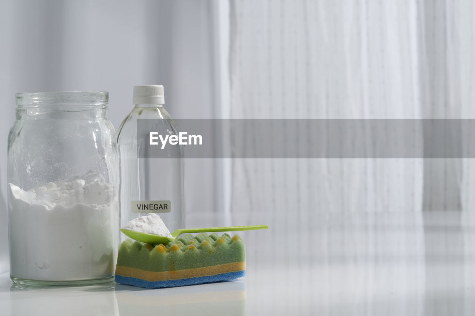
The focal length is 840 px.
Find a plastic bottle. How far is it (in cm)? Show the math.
Location: (149, 170)
Edge pixels: (142, 86), (170, 230)
Size in the image = √((170 − 142)² + (230 − 86)²) = 147 px
Physical size ≈ 13.8 cm
Depth = focal length × physical size / size in the image = 840 × 13.8 / 147 = 78.9 cm
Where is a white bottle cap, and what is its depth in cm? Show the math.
Location: (148, 95)
Edge pixels: (133, 94), (164, 95)
Size in the image = √((164 − 133)² + (95 − 94)²) = 31 px
Physical size ≈ 2.8 cm
Depth = focal length × physical size / size in the image = 840 × 2.8 / 31 = 75.9 cm
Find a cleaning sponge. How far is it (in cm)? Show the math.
Location: (181, 262)
Edge pixels: (117, 267), (245, 255)
Size in the image = √((245 − 117)² + (267 − 255)²) = 129 px
Physical size ≈ 10.8 cm
Depth = focal length × physical size / size in the image = 840 × 10.8 / 129 = 70.3 cm
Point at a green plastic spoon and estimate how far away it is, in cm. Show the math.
Location: (180, 231)
Edge pixels: (122, 232), (267, 226)
Size in the image = √((267 − 122)² + (232 − 226)²) = 145 px
Physical size ≈ 12.2 cm
Depth = focal length × physical size / size in the image = 840 × 12.2 / 145 = 70.7 cm
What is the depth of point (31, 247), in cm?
69.1
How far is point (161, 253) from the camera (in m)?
0.689
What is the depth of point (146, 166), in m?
0.791
